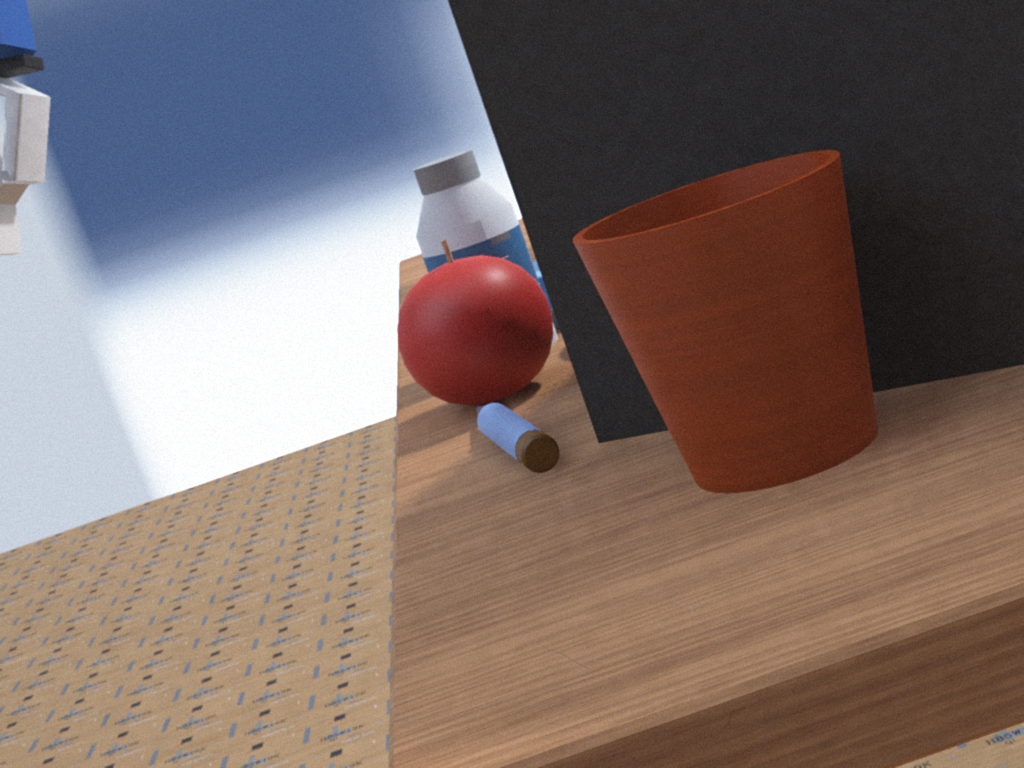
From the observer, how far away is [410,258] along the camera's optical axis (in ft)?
4.498

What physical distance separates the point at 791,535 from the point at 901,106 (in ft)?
0.475

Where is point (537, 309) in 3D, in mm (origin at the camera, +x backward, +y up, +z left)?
(-672, 31, -11)

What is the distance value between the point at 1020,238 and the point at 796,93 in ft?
0.262

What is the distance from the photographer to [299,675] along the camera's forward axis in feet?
10.319

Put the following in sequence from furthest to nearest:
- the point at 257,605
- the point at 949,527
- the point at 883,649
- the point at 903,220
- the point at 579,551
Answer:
the point at 257,605
the point at 903,220
the point at 579,551
the point at 949,527
the point at 883,649

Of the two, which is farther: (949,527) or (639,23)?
(639,23)

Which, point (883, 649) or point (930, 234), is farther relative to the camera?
point (930, 234)

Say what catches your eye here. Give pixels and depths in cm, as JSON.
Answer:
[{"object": "cup", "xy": [744, 319], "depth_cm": 43.4}]

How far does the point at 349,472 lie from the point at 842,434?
14.189ft

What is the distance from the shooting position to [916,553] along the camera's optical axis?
37.2 centimetres

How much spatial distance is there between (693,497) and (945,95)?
5.48 inches

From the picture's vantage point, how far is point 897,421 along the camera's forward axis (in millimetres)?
473

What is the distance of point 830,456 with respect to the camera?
45.1cm

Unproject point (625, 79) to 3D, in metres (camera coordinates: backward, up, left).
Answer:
(-0.513, 0.098, -0.036)

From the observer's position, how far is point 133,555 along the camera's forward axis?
463.5 cm

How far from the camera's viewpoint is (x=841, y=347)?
0.447 meters

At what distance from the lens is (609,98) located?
20.40 inches
